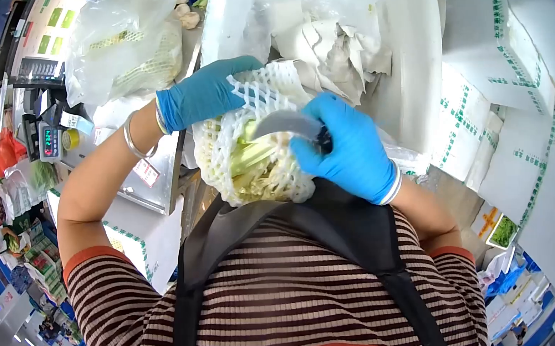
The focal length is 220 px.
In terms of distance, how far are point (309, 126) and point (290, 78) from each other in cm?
12.1

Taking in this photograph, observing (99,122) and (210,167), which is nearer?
(210,167)

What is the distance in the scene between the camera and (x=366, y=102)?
1.997ft

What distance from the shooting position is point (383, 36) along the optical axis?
0.471 metres

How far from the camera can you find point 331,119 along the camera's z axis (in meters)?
0.197

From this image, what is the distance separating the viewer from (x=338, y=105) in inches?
7.88

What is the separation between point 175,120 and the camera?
0.686 ft

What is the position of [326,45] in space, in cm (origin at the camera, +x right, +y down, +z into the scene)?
(10.7, -28.2, 41.6)

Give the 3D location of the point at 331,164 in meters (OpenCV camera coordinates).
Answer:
(0.053, -0.008, 0.211)

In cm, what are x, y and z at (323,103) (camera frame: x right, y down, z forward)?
(4.4, -6.7, 19.9)

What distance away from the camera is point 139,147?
0.692 feet

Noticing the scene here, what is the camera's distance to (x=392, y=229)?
20.0 centimetres

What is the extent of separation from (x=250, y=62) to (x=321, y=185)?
0.199 metres

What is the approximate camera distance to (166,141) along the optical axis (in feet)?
2.148

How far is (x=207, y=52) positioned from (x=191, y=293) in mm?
331

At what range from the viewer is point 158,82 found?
50.9cm

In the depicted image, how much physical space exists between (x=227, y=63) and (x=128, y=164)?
0.168m

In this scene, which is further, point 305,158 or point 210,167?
point 210,167

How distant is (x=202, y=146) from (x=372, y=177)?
19.8 cm

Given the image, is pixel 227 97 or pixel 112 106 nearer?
pixel 227 97

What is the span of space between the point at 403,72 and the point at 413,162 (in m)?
0.197
